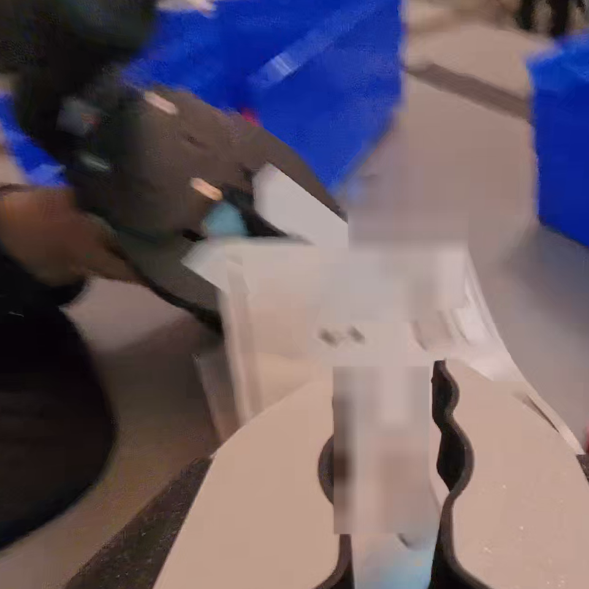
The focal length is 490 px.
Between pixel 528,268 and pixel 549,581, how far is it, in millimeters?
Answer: About 287mm apart.
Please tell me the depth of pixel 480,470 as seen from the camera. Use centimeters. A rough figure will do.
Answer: Roughly 8cm.
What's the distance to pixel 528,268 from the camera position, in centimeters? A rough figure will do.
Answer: About 31cm from the camera.
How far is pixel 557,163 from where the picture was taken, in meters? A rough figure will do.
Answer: Its depth is about 0.31m.
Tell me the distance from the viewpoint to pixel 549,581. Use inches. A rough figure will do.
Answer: Maybe 2in.
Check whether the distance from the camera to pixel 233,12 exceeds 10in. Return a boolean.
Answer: True
